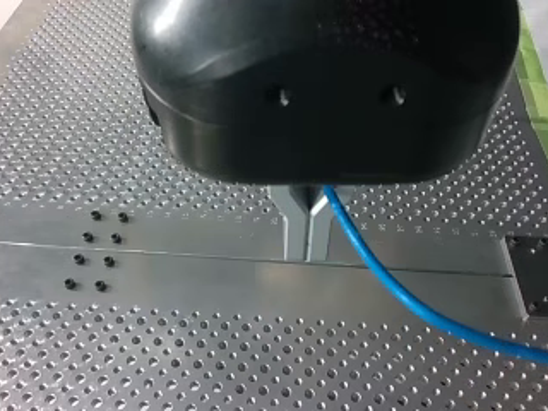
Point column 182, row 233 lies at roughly 561mm from the camera.
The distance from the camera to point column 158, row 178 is 617mm.
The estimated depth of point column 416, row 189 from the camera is 616mm.
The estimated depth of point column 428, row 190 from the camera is 616mm.
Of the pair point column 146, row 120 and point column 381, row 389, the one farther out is point column 146, row 120.
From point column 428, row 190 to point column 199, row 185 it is 270mm.
